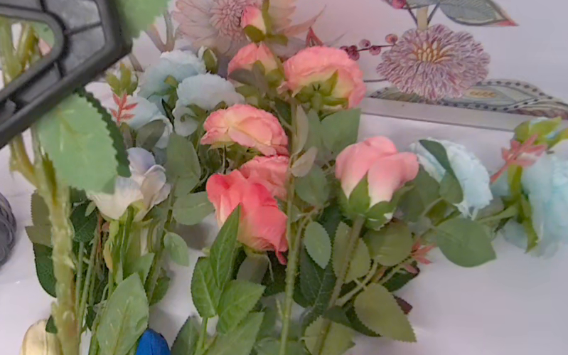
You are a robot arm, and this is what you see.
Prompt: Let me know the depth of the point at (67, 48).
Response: 10.8 cm.

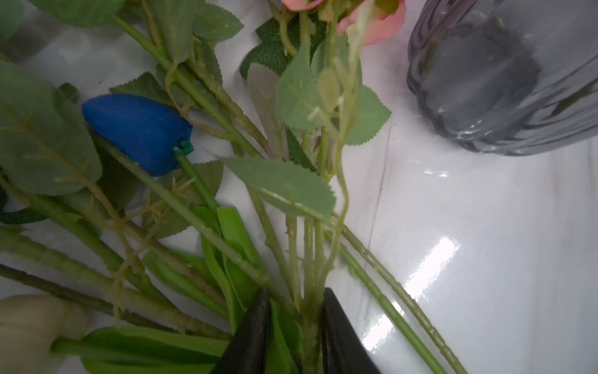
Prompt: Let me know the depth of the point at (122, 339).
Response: 9.5 cm.

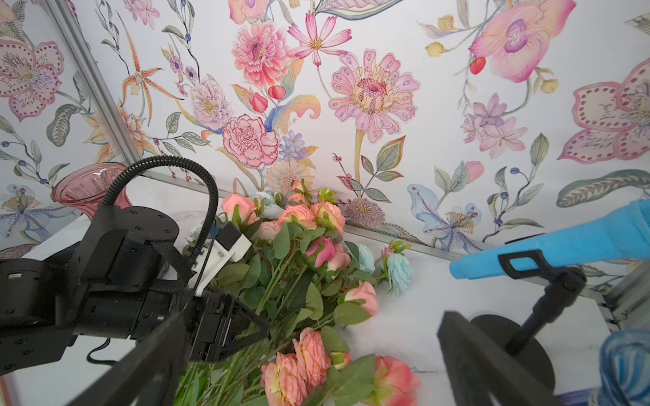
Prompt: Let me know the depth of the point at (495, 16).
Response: 33.2 cm.

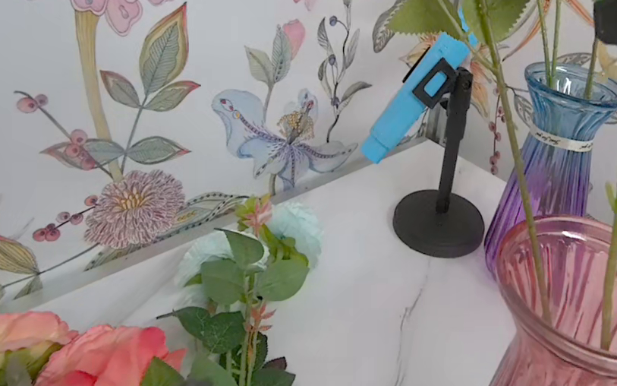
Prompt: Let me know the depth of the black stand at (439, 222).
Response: 60.0 cm.

